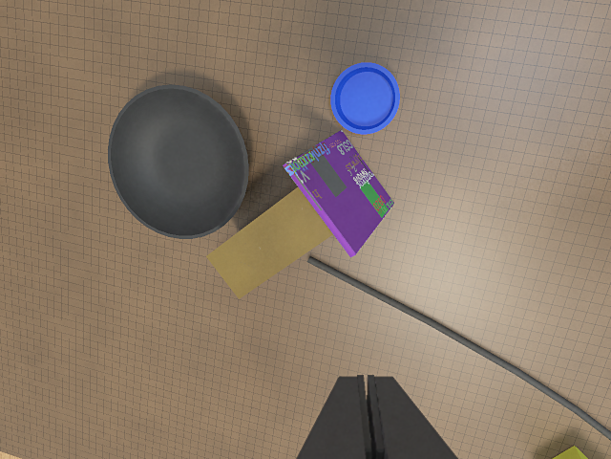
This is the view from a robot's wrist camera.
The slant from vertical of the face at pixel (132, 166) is 46°.
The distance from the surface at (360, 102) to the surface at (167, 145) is 17.5 cm.
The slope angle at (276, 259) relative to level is 0°.
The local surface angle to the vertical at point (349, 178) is 17°.
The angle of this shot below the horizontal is 71°.
